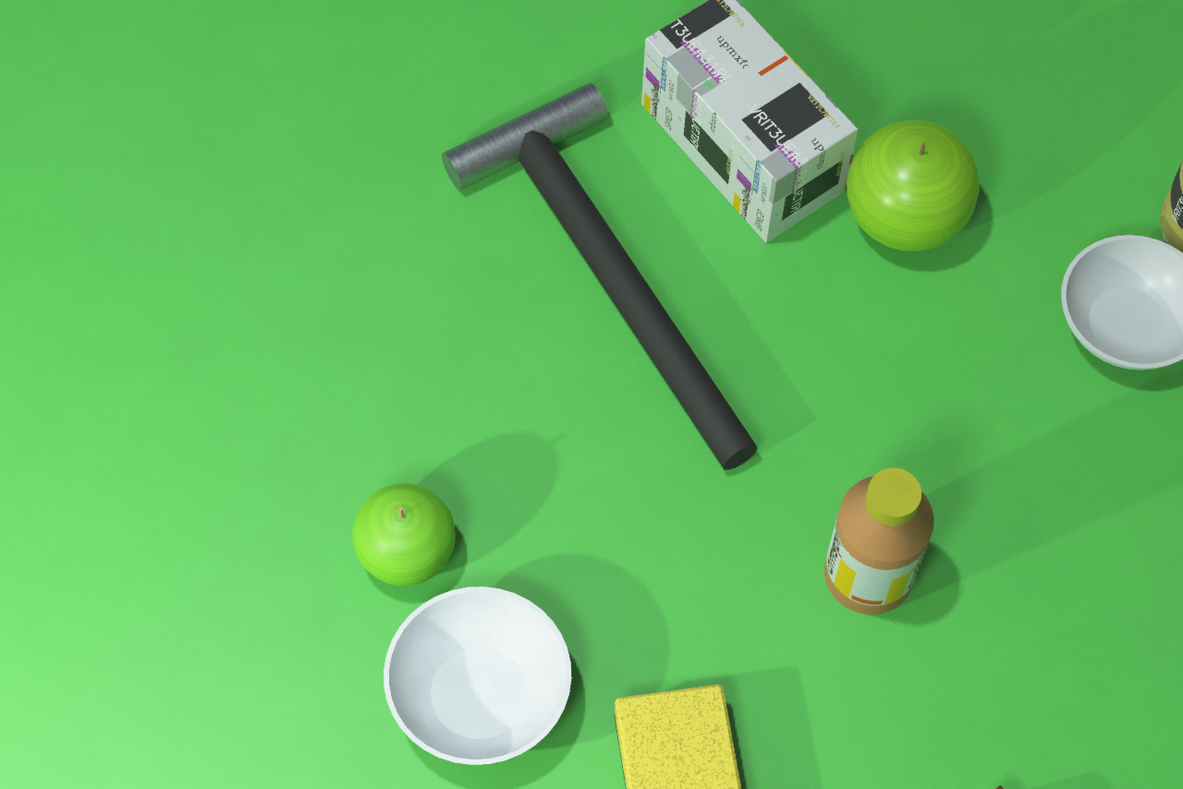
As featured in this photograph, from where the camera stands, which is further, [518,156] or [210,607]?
[518,156]

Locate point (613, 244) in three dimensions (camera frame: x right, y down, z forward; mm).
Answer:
(14, -95, 1500)

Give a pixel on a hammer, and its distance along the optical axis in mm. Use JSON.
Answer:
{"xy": [603, 252], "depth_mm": 1496}

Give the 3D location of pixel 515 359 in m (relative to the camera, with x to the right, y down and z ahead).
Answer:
(-0.048, -0.022, 1.489)

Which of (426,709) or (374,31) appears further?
(374,31)

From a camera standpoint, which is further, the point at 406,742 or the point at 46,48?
the point at 46,48

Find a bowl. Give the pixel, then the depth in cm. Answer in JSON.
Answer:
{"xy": [1127, 301], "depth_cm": 151.0}

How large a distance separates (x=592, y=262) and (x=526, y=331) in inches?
2.38

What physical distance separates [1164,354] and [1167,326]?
2.5cm

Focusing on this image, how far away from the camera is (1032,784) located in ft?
4.499

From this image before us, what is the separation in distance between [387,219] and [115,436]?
0.225 metres

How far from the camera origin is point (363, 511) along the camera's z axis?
4.564 feet

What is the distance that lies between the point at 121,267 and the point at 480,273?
9.04 inches

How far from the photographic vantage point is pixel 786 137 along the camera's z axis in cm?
147.5

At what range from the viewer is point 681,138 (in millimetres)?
1550

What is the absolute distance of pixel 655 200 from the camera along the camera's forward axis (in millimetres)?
1543

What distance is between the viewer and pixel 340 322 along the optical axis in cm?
149.9

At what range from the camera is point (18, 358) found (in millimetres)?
1484

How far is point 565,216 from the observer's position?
151.3 cm
